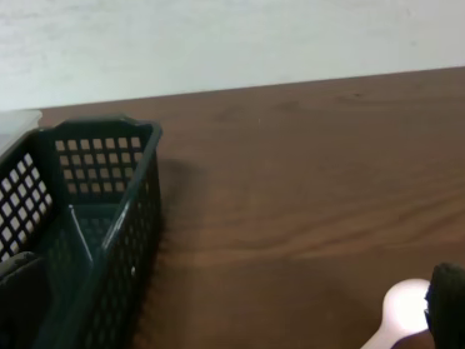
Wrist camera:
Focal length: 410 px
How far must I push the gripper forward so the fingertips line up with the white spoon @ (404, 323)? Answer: 0.117 m
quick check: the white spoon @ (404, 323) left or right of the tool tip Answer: right
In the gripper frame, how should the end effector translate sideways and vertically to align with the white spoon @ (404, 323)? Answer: 0.108 m right, 0.143 m down
